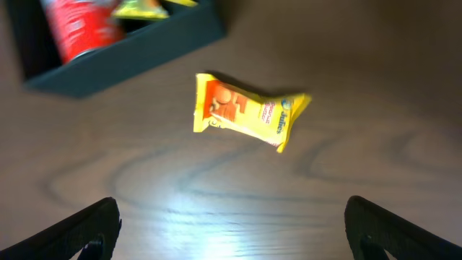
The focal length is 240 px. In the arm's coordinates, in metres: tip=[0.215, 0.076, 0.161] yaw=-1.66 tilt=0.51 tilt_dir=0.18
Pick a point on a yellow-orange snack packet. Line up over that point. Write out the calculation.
Yellow-orange snack packet: at (232, 108)
Where the gripper would land: (251, 169)
Error right in the picture ≈ -0.018 m
Error up in the picture ≈ 0.065 m
Picture right, in the arm's axes = (cos(yaw), sin(yaw)) = (cos(-1.66), sin(-1.66)) = (-0.089, -0.996)
Picture up, in the arm's axes = (-sin(yaw), cos(yaw)) = (0.996, -0.089)
Move = error right × picture right + error up × picture up = -0.018 × (-0.089, -0.996) + 0.065 × (0.996, -0.089) = (0.066, 0.012) m
Target = tip + move = (0.215, 0.076) + (0.066, 0.012) = (0.281, 0.088) m
Length of the move = √(0.066² + 0.012²) = 0.067 m
Lined up before moving (within 0.02 m)? 0.067 ≥ 0.02, so no
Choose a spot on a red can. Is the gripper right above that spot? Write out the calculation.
Red can: at (85, 29)
Where the gripper would land: (251, 169)
Error right in the picture ≈ -0.157 m
Error up in the picture ≈ 0.140 m
Picture right, in the arm's axes = (cos(yaw), sin(yaw)) = (cos(-1.66), sin(-1.66)) = (-0.089, -0.996)
Picture up, in the arm's axes = (-sin(yaw), cos(yaw)) = (0.996, -0.089)
Move = error right × picture right + error up × picture up = -0.157 × (-0.089, -0.996) + 0.140 × (0.996, -0.089) = (0.153, 0.144) m
Target = tip + move = (0.215, 0.076) + (0.153, 0.144) = (0.368, 0.220) m
Length of the move = √(0.153² + 0.144²) = 0.210 m
Lined up (within 0.02 m)? 0.210 ≥ 0.02, so no
